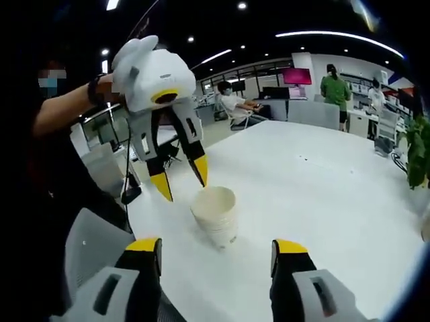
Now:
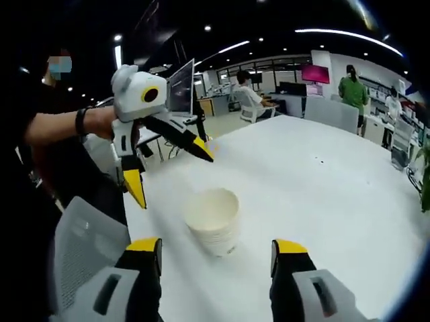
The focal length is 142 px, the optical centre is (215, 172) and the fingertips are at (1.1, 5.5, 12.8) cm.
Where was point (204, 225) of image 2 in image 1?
[208, 215]
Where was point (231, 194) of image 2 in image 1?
[229, 191]
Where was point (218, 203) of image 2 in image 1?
[218, 198]
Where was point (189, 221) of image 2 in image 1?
[195, 212]
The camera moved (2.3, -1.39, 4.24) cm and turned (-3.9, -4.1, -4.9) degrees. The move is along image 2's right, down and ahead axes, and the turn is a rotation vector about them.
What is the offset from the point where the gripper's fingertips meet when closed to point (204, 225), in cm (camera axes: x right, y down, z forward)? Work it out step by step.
Match in image 1: (208, 215)
Lens distortion: small
With the camera's turn undone = (208, 215) rotated by (3.9, 4.1, 4.9) degrees = (215, 204)
Shift in y = 204 - 225 = -21 px
Pixels from centre = 204 - 172 = 32 px
Depth = (focal length * move down - pixels from centre * move ahead) / shift = (142 * (-1.39) - 32 * 4.24) / (-21) = (-197.38 - 135.68) / (-21) = -333.06 / (-21) = 15.9 cm
Right of the camera ≈ -1.3 cm
Down from the camera ≈ 6.2 cm
From the fingertips = (right, down, depth) - fingertips = (-1.3, 6.2, 15.9) - (1.1, 5.5, 12.8) = (-2.4, 0.7, 3.1) cm
If I closed now, would that point be between the fingertips? no
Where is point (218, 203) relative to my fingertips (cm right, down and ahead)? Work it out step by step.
Match in image 1: (218, 198)
Lens distortion: small
With the camera's turn undone = (218, 198) rotated by (3.9, 4.1, 4.9) degrees = (226, 189)
Shift in y = 189 - 203 = -14 px
Pixels from centre = 189 - 172 = 17 px
Depth = (focal length * move down - pixels from centre * move ahead) / shift = (142 * (-1.39) - 17 * 4.24) / (-14) = (-197.38 - 72.08) / (-14) = -269.46 / (-14) = 19.2 cm
Right of the camera = (x - centre x) * depth / focal length = (218 - 215) * 19.2 / 142 = 0.4 cm
Down from the camera = (y - centre y) * depth / focal length = (203 - 172) * 19.2 / 142 = 4.2 cm
From the fingertips = (right, down, depth) - fingertips = (0.4, 4.2, 19.2) - (1.1, 5.5, 12.8) = (-0.7, -1.3, 6.4) cm
If I closed now, would that point be between the fingertips? no
